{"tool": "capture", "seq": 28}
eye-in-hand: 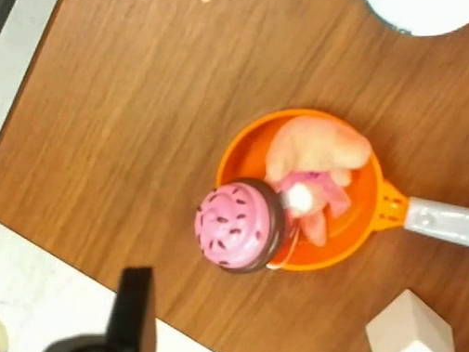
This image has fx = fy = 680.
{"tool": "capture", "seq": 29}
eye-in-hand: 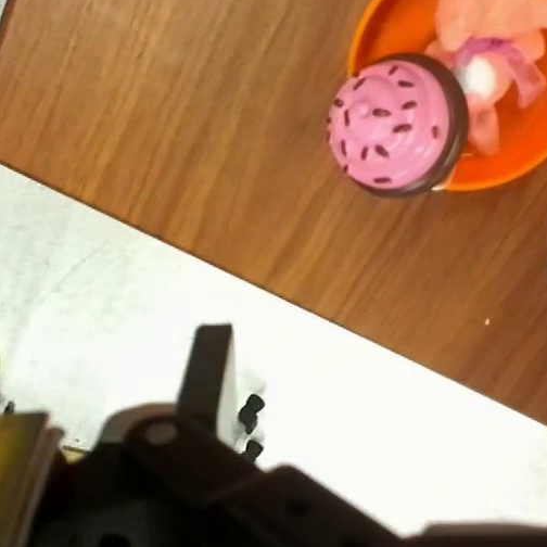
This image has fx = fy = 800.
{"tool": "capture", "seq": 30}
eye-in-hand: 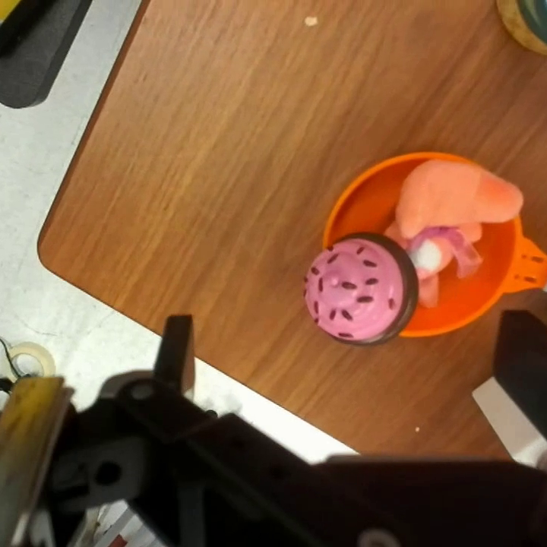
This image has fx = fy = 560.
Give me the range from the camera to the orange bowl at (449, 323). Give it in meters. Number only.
0.269

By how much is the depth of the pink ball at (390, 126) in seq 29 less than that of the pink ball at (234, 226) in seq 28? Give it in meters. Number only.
0.074

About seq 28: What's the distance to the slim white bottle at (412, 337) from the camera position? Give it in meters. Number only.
0.350

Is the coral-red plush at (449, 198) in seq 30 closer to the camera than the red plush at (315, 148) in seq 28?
Yes.

